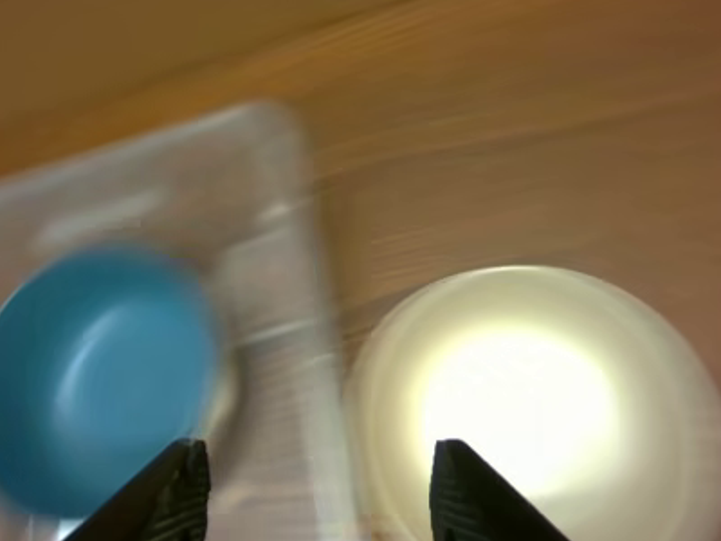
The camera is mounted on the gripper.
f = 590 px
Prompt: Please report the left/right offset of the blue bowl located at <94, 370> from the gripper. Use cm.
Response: 14.9 cm to the left

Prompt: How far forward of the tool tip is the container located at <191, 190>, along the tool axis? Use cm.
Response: 30.6 cm

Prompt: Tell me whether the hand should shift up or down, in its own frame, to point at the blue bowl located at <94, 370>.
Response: down

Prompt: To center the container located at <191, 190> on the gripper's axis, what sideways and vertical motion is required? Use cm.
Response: 8.1 cm to the left and 5.0 cm down

